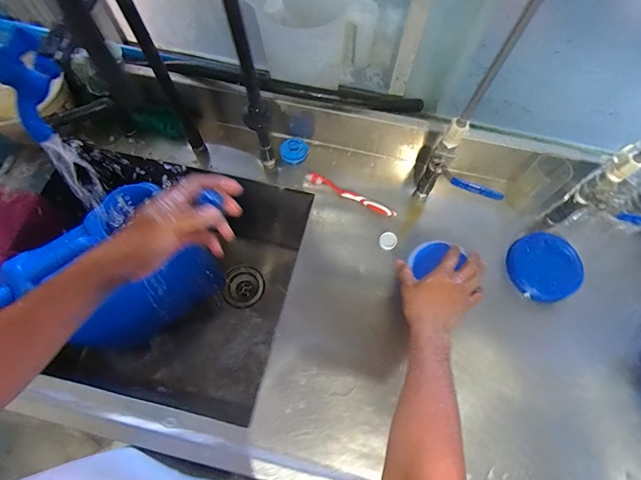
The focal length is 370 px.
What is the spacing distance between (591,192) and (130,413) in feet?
2.61

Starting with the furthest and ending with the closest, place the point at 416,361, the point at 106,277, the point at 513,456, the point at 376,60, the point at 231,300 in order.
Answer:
the point at 231,300 → the point at 376,60 → the point at 513,456 → the point at 416,361 → the point at 106,277

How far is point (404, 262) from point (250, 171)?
1.194 feet

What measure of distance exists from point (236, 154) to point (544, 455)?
2.488ft

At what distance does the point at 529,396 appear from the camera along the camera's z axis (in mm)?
625

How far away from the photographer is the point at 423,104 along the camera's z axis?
2.230ft

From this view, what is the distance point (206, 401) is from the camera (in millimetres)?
864

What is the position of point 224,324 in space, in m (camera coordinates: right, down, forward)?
(-0.251, 0.220, 0.957)

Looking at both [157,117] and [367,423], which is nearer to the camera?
[367,423]

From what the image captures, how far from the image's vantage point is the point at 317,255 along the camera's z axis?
2.180ft

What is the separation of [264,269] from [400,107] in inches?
21.90

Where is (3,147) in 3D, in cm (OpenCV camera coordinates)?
(-70.8, -20.6, 82.2)

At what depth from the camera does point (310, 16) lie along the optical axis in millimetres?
639

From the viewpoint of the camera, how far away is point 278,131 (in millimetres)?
755

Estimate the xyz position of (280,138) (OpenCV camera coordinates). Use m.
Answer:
(-0.084, -0.210, 0.760)

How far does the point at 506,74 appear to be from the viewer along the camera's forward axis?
0.60 m

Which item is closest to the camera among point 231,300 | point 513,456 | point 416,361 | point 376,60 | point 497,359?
point 416,361

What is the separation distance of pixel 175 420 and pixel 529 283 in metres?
0.62

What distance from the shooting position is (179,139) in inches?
30.12

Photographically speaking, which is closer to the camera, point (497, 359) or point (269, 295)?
point (497, 359)

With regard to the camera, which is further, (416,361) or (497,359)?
(497,359)

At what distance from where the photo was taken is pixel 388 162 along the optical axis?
2.429 feet

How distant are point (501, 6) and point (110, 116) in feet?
2.29
